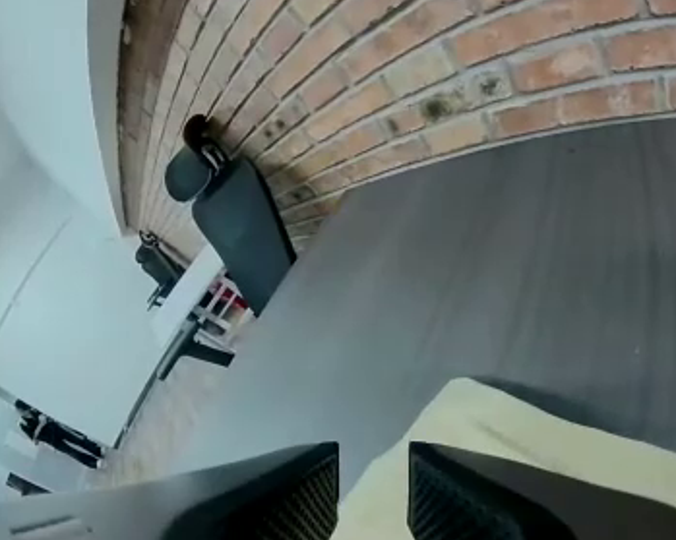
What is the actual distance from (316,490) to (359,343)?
0.254 meters

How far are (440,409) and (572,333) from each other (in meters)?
0.120

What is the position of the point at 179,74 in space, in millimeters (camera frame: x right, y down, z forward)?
(-411, -500, 647)

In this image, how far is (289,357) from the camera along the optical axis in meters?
0.406

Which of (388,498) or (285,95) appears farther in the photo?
(285,95)

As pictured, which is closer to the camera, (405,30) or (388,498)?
(388,498)

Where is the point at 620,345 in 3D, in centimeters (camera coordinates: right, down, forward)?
(19.5, 4.9, 14.3)

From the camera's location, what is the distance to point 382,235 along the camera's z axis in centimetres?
44.9

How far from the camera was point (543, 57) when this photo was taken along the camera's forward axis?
0.879ft

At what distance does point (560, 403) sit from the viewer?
0.498 ft

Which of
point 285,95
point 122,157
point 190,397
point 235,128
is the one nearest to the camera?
point 285,95

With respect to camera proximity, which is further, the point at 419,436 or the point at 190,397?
the point at 190,397

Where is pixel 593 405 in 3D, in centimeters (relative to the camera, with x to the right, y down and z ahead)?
(16.6, 8.6, 13.5)

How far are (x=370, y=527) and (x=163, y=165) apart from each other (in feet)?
4.645

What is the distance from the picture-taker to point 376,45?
0.382 metres

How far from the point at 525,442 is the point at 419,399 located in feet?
0.323

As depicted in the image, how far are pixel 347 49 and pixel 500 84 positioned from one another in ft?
0.781

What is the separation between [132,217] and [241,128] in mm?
2515

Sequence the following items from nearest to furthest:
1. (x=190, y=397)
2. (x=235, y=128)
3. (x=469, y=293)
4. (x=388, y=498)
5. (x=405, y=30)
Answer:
(x=388, y=498) < (x=469, y=293) < (x=405, y=30) < (x=235, y=128) < (x=190, y=397)

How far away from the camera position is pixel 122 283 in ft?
10.655

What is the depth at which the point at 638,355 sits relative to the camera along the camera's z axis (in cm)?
13.1

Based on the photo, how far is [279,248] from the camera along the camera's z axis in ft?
2.416

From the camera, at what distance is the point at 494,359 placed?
208 millimetres
